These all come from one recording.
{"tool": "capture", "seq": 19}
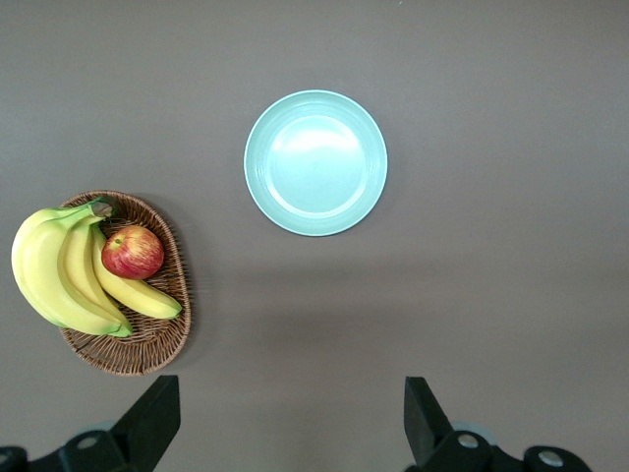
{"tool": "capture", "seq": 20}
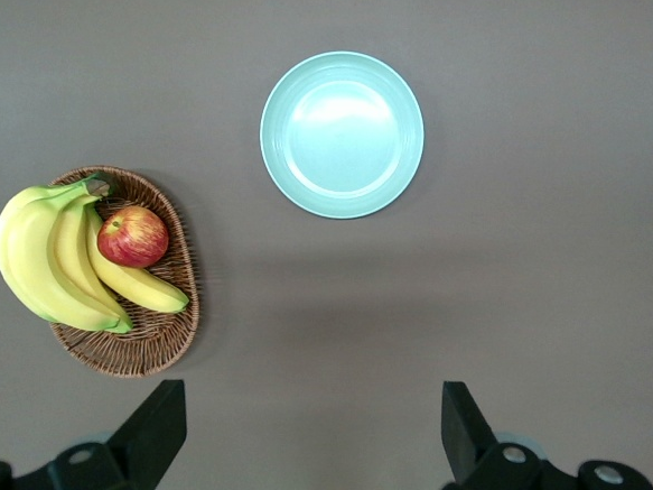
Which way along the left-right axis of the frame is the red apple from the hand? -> left
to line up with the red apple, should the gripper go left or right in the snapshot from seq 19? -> left
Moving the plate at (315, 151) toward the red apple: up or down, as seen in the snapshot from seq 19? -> down
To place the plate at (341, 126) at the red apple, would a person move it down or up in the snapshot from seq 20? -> down
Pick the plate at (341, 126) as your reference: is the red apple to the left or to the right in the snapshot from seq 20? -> left
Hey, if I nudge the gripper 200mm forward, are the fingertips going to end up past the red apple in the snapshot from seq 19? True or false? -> False.
